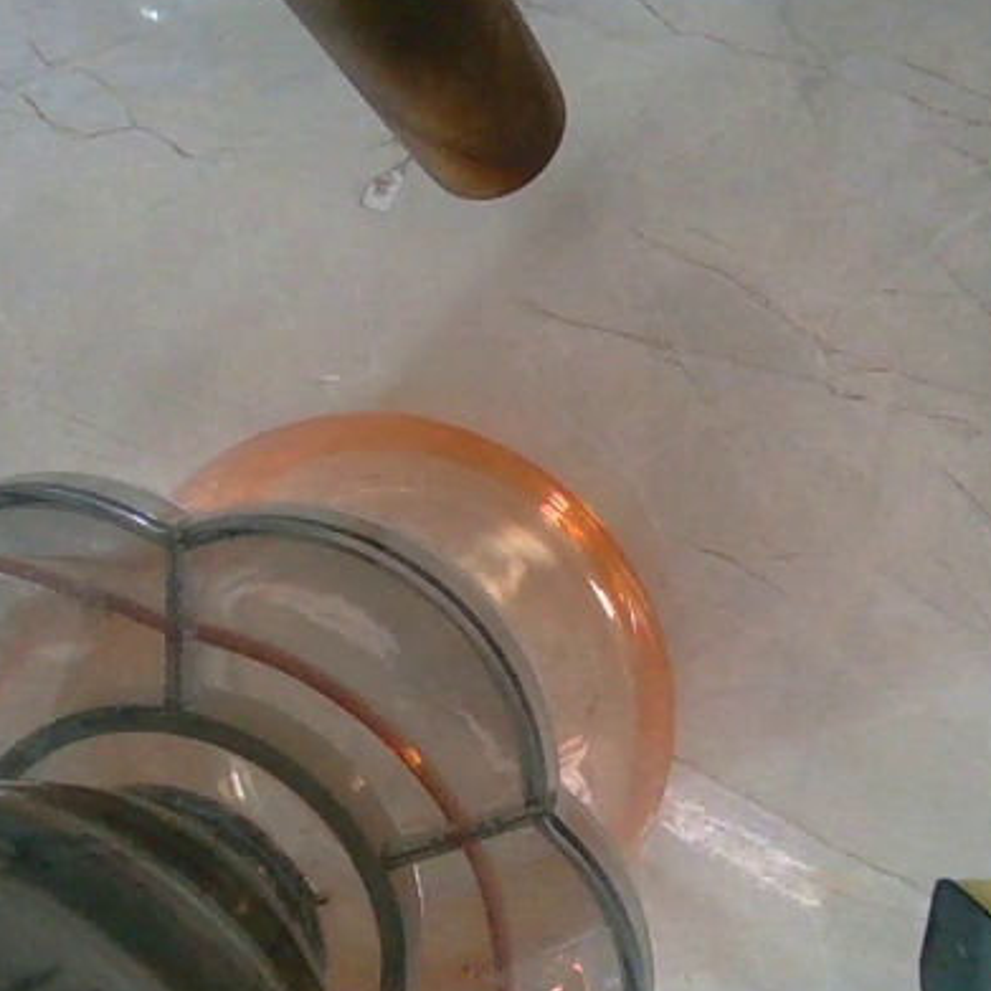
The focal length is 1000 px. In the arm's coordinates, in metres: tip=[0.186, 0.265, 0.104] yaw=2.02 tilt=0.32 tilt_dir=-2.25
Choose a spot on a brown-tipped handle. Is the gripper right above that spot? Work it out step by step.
Brown-tipped handle: pixel (421, 21)
Going straight down, the gripper lands at: (553, 903)
Offset right in the image ≈ -0.016 m
Offset up in the image ≈ 0.089 m
Image right, in the arm's axes = (cos(yaw), sin(yaw)) = (cos(2.02), sin(2.02)) = (-0.434, 0.901)
Image up, in the arm's axes = (-sin(yaw), cos(yaw)) = (-0.901, -0.434)
Move = offset right × image right + offset up × image up = -0.016 × (-0.434, 0.901) + 0.089 × (-0.901, -0.434) = (-0.073, -0.053) m
Target = tip + move = (0.186, 0.265) + (-0.073, -0.053) = (0.113, 0.212) m
Distance to move = √((-0.073)² + (-0.053)²) = 0.090 m
Lined up (within 0.02 m)? 0.090 ≥ 0.02, so no
